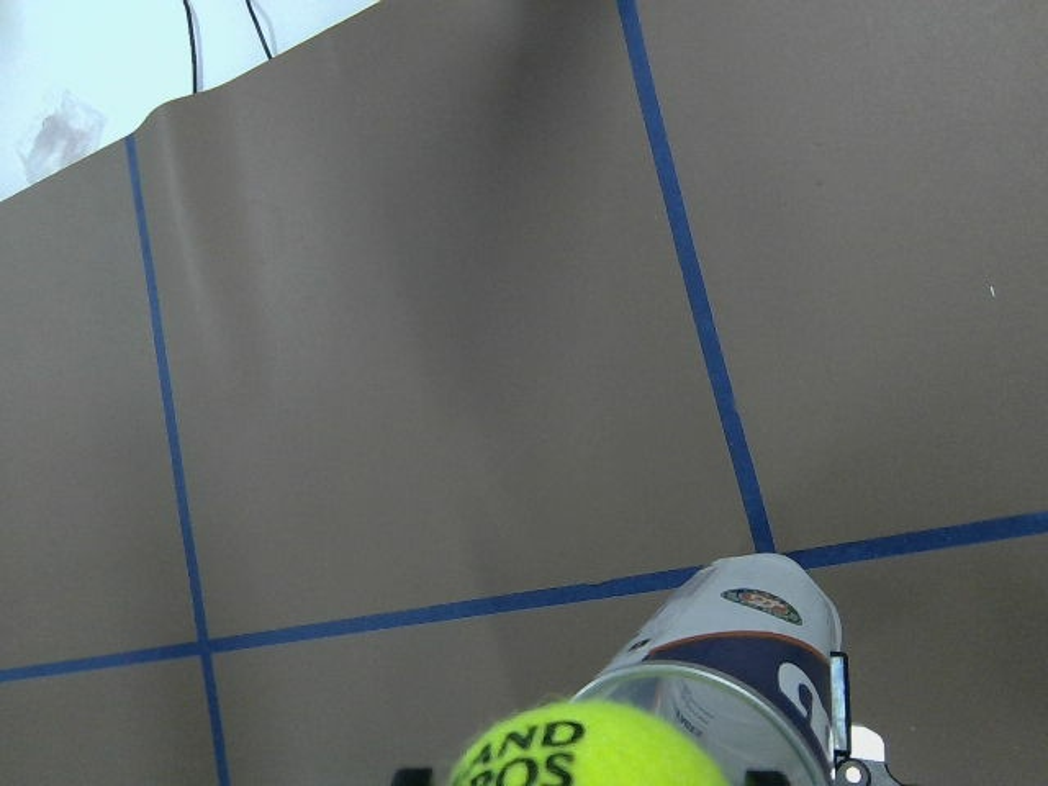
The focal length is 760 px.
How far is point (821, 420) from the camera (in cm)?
38.7
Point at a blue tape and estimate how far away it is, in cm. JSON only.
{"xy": [708, 320], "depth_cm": 41.1}
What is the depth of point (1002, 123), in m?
0.359
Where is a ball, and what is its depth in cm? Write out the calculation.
Position in the image: (587, 744)
Opposite edges: (472, 743), (696, 743)
Apparent size = 696 − 472 = 224 px
Real size ≈ 4.0 cm
Distance from the camera = focal length × real size / apparent size = 760 × 4.0 / 224 = 13.6 cm
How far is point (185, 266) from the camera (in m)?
0.567
